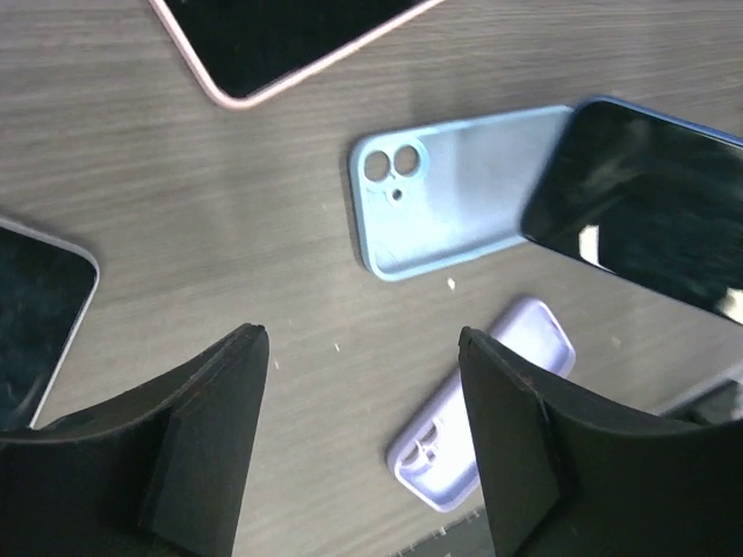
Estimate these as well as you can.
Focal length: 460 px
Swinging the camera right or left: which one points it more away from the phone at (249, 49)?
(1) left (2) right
2

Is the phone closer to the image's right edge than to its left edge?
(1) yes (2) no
2

